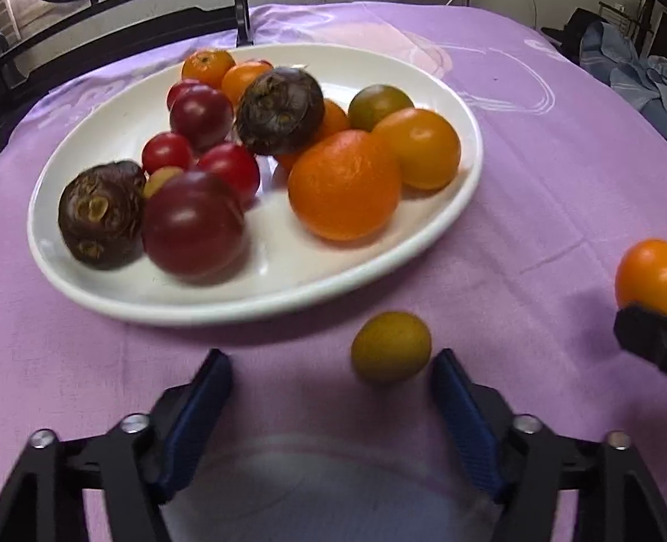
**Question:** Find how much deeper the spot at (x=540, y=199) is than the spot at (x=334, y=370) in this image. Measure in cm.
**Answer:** 5.4

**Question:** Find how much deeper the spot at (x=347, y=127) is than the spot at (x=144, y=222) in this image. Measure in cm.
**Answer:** 5.0

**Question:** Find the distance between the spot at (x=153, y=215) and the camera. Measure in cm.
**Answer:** 11.0

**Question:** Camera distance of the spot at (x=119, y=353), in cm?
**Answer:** 12.2

